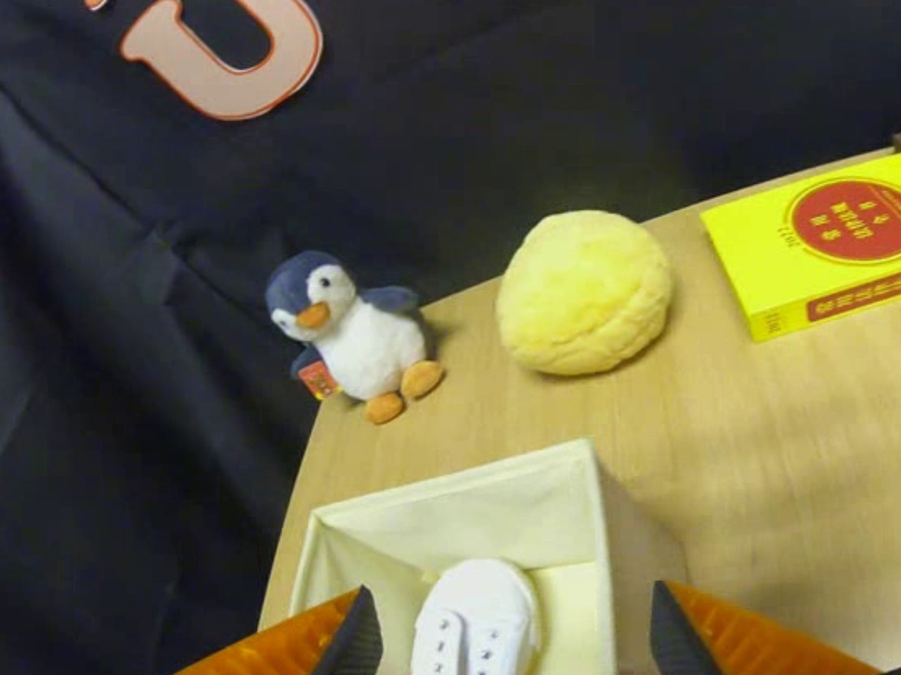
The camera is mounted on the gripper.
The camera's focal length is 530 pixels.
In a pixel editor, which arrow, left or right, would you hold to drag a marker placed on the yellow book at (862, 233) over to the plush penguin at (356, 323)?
left

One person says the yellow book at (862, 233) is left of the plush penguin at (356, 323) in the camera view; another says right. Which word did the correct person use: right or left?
right

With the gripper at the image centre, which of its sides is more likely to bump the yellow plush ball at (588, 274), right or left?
right

